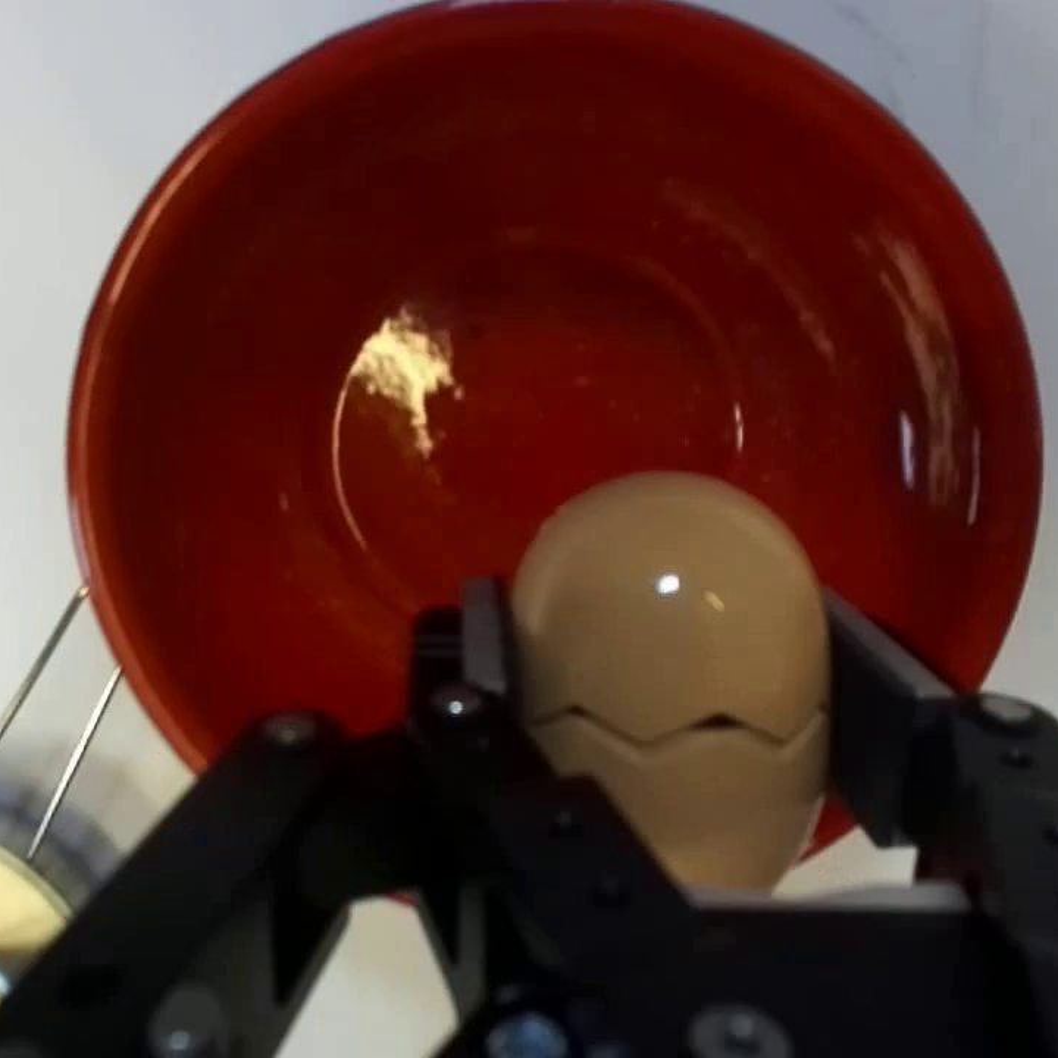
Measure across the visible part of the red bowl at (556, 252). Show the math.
Actual size ≈ 16.1 cm
Edges: (72, 411), (1017, 313)
Apparent size = √((1017 - 72)² + (411 - 313)²) = 950 px
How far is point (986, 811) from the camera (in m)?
0.100
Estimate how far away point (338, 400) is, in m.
0.233
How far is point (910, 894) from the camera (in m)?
0.102
